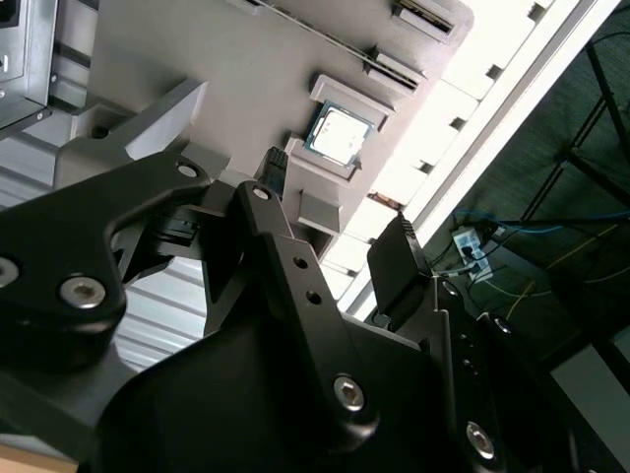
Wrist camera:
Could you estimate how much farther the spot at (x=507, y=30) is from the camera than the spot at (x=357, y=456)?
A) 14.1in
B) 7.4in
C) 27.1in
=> B
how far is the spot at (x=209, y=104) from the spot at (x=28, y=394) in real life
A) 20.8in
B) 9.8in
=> B
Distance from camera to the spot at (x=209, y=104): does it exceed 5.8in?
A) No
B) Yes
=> B
